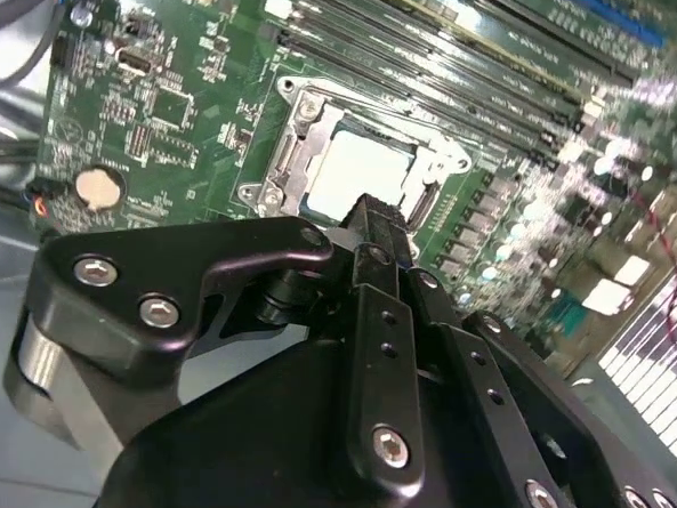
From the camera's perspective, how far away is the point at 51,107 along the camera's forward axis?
0.204 metres

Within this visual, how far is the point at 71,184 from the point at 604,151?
10.55 inches

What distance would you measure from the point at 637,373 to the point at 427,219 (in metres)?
0.135

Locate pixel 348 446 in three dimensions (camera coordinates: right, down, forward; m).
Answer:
(0.001, 0.027, 0.063)

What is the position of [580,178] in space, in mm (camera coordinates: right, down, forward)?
(131, -41, 241)

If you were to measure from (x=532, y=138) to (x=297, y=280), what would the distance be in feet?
0.563

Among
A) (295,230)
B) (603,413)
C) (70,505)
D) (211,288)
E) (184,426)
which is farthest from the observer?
(603,413)

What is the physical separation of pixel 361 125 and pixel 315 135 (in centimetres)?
2.3

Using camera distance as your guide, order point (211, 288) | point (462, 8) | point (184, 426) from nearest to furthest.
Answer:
point (184, 426)
point (211, 288)
point (462, 8)

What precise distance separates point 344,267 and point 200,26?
138mm

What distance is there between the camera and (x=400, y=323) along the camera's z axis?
0.315 ft

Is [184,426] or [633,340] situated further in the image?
[633,340]

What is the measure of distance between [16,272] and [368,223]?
172mm

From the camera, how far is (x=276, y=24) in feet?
0.611

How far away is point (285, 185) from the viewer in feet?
0.734

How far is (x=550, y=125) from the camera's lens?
0.727 feet

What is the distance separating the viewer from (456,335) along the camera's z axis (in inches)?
4.02

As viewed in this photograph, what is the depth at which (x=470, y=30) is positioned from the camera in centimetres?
20.0

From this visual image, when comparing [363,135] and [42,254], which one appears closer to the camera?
[42,254]

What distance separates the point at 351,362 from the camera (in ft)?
0.262

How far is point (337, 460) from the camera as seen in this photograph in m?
0.064

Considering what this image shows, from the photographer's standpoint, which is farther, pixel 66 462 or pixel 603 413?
pixel 603 413

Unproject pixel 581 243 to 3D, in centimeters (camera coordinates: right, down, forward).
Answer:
(14.2, -0.6, 26.0)
